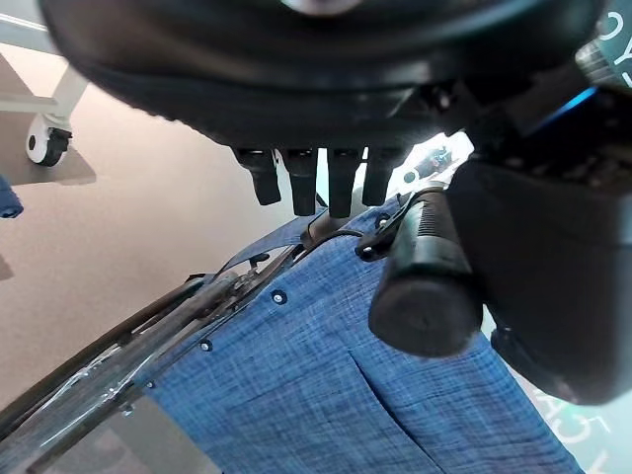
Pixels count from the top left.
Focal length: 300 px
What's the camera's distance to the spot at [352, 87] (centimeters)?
5.2 centimeters
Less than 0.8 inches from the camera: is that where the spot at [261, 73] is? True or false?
False
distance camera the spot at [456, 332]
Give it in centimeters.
6.9 centimeters
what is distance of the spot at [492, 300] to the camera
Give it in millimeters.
64 millimeters
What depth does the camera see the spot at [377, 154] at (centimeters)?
10.7 centimeters
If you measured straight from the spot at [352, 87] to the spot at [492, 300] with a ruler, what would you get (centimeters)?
5.1 centimeters
